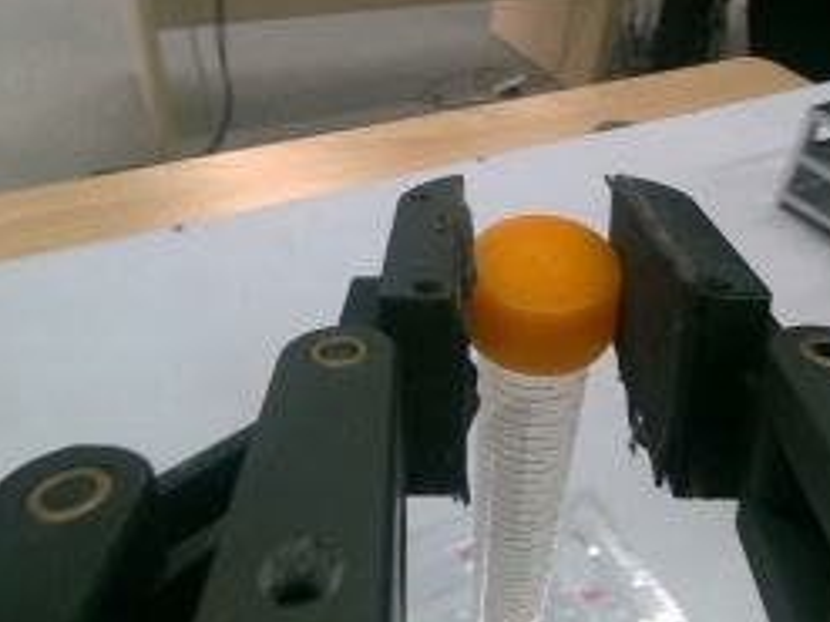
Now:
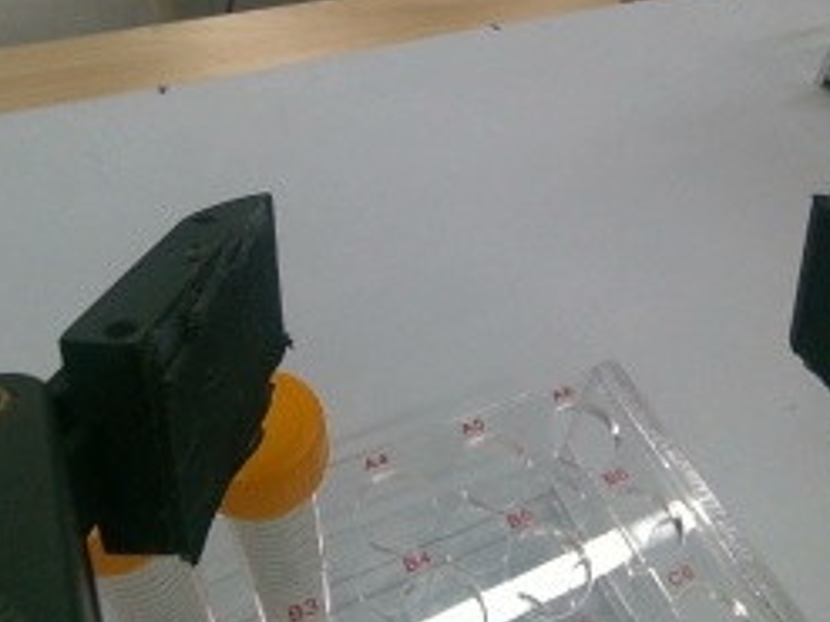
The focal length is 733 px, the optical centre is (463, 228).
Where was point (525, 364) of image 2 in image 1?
hidden
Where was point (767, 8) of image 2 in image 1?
[728, 133]
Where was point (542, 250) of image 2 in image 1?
hidden
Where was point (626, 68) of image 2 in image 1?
[601, 196]
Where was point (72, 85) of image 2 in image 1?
[94, 223]
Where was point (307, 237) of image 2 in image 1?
hidden
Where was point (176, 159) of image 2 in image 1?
[193, 295]
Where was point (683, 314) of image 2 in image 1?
hidden
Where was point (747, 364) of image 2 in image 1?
hidden
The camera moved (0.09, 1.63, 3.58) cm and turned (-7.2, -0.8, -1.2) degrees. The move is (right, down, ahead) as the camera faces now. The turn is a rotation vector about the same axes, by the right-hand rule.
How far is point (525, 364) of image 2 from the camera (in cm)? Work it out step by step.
Same point in image 1: hidden, so can't triangulate
Estimated depth ≈ 27.3 cm
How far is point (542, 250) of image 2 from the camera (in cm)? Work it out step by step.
Same point in image 1: hidden, so can't triangulate
Estimated depth ≈ 31.8 cm
